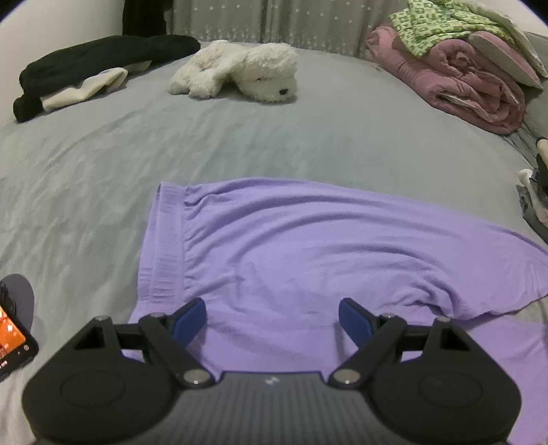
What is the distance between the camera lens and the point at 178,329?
98mm

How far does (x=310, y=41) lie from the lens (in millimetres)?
1709

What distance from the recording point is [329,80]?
61.4cm

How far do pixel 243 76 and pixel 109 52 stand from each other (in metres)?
0.47

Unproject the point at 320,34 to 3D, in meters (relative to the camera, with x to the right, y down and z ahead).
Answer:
(0.418, -1.788, 1.648)

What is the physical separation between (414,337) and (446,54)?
3.266 feet

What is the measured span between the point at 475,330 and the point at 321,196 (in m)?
0.20

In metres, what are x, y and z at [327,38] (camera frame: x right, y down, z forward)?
(0.482, -1.758, 1.671)

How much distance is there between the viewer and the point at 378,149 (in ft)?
1.16

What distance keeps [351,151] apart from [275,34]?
209.9cm

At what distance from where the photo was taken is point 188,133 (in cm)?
32.5

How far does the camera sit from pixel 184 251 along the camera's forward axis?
196 mm

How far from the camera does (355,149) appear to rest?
0.34 meters

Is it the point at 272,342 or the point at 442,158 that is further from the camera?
the point at 442,158

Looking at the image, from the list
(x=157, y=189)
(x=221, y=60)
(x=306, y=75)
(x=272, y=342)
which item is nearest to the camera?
(x=272, y=342)

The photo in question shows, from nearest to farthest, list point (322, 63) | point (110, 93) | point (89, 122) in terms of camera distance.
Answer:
point (89, 122)
point (110, 93)
point (322, 63)

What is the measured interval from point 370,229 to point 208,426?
0.742 ft

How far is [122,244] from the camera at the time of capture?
0.20 m

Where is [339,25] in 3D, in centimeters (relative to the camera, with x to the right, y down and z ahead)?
(57.8, -184.1, 155.4)

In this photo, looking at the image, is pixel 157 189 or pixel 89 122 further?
pixel 89 122

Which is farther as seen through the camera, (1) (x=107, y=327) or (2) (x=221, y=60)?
(2) (x=221, y=60)

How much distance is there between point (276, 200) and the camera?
240 mm

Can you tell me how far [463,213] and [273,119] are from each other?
0.32 meters
